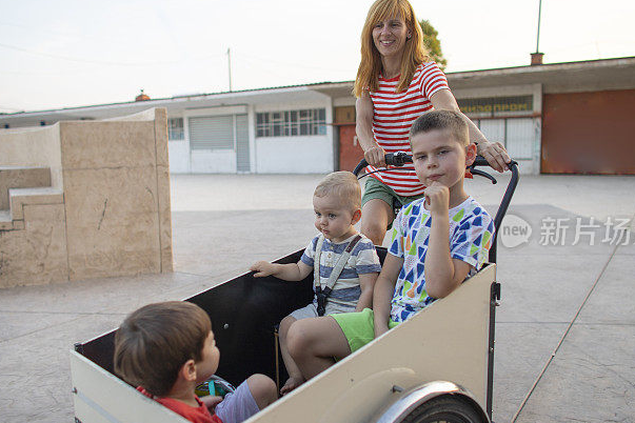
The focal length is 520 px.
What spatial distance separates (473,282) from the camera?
161 centimetres

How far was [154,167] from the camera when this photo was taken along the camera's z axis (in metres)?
4.75

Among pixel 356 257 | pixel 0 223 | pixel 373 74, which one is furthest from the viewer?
pixel 0 223

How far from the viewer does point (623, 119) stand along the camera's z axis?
17.1 m

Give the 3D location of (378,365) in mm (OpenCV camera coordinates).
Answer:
(149, 377, 1262)

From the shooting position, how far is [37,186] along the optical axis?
5323 mm

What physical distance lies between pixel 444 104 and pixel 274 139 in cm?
2114

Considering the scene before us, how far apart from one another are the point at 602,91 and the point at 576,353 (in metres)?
17.2

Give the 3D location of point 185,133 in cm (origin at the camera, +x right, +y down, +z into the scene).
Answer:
(-640, -380, 2545)

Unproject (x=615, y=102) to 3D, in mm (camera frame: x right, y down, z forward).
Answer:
(9661, -3523, 17156)

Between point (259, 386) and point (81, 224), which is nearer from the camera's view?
point (259, 386)

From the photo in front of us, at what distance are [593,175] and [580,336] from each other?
16503mm

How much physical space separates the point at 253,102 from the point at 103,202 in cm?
1888

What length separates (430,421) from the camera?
4.35 feet

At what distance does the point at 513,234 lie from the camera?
666 cm

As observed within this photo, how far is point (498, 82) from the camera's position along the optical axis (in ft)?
59.3

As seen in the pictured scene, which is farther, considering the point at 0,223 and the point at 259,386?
the point at 0,223

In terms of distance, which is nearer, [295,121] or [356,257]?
[356,257]

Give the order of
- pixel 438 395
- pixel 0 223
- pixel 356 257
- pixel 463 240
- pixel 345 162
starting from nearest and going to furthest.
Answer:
pixel 438 395
pixel 463 240
pixel 356 257
pixel 0 223
pixel 345 162

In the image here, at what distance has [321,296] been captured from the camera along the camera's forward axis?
2.12 metres

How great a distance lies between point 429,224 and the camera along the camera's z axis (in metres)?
1.79

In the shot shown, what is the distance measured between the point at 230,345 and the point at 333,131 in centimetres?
2019

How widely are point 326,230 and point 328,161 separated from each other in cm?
2005
